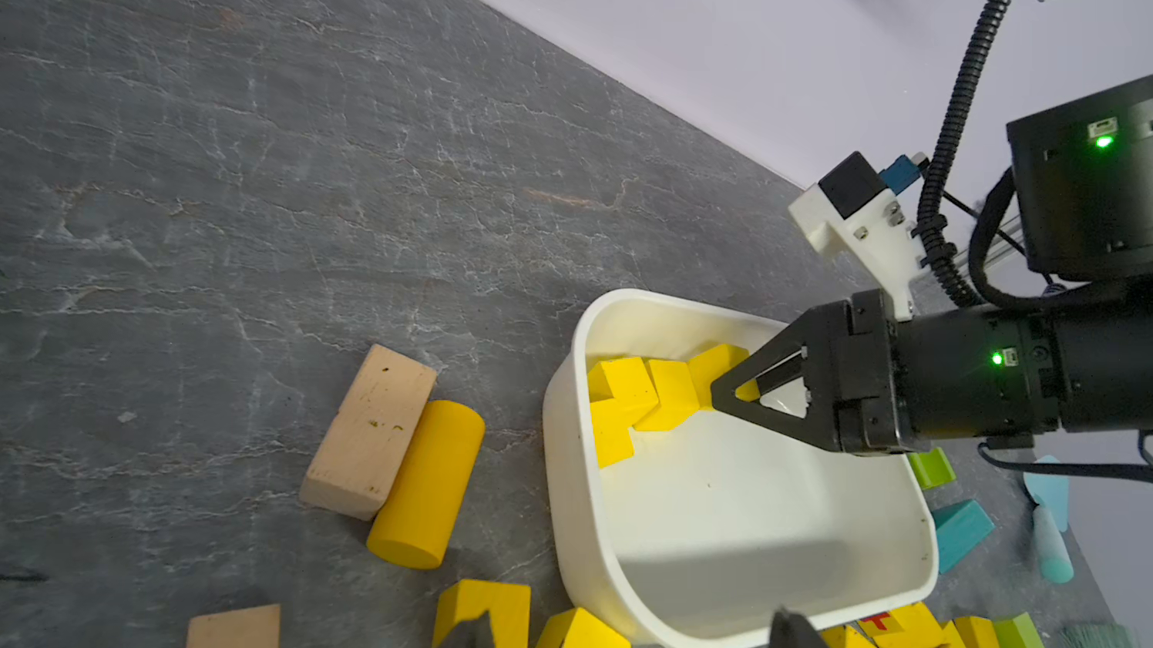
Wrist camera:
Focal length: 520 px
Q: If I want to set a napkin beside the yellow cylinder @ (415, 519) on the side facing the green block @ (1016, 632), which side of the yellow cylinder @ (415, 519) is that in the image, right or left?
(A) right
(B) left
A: A
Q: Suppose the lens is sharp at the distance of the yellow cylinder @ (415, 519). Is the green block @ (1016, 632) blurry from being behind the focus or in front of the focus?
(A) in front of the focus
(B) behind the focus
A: B
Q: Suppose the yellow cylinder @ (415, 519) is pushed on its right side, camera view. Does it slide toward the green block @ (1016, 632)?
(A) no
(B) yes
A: A
